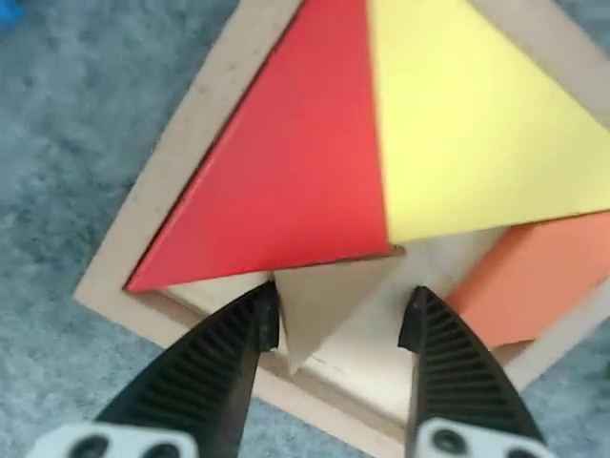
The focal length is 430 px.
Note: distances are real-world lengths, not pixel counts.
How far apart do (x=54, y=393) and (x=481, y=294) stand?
0.140 metres

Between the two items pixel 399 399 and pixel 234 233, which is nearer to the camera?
pixel 234 233

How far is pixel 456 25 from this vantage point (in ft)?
0.300

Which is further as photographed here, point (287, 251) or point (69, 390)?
point (69, 390)

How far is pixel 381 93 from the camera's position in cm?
9.6

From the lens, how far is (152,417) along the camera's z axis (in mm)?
79

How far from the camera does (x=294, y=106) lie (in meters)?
0.096

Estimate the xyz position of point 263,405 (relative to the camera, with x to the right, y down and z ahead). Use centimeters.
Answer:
(-1.3, 6.2, 14.7)

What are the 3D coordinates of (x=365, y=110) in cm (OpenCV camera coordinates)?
(1.4, -2.5, 9.7)

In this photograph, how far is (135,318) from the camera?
0.118 metres

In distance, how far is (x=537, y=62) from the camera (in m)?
0.095

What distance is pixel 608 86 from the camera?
97 mm

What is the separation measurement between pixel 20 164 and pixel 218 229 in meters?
0.057

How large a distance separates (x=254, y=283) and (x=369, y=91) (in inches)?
2.43

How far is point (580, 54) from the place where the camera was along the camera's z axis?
0.311ft

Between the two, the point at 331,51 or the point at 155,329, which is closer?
the point at 331,51

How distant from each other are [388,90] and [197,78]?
0.137ft

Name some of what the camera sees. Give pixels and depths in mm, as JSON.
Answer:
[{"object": "yellow triangle", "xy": [467, 133], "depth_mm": 101}, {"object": "red triangle", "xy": [286, 171], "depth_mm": 102}, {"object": "pale wedge", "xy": [320, 301], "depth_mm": 118}]
